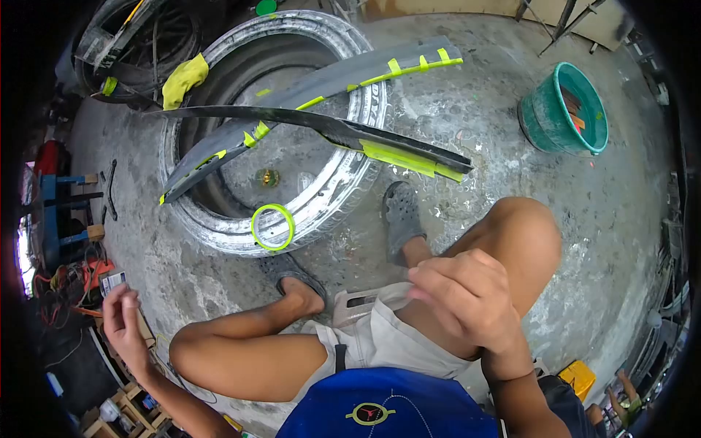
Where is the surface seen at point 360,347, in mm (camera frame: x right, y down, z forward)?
(3, 227, 392)

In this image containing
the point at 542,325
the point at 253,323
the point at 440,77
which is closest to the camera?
the point at 253,323

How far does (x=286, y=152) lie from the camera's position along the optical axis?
0.65 m

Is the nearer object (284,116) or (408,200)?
(284,116)

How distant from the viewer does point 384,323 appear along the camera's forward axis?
386 millimetres

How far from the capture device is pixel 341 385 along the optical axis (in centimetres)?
31.6

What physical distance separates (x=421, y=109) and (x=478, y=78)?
26.3cm

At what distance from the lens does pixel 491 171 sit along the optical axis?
598 millimetres

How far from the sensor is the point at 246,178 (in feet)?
2.18

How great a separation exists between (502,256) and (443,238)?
17.91 inches

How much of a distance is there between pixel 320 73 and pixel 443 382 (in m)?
0.64

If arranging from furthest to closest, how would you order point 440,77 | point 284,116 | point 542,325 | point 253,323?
point 542,325 > point 440,77 > point 253,323 > point 284,116

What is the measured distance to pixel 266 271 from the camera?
66.8 cm

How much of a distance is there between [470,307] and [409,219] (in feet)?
1.41

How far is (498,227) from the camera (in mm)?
236

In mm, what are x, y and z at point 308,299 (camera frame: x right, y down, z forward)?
(-143, 196, 603)

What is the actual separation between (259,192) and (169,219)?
0.51 metres

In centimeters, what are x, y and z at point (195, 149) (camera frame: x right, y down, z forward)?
(-38.0, -18.7, 39.5)

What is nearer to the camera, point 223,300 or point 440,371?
point 440,371

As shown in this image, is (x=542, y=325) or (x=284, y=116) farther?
(x=542, y=325)

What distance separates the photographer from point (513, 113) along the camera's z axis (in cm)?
55.4

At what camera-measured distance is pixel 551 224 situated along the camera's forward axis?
0.19m

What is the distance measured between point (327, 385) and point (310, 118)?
44.8cm
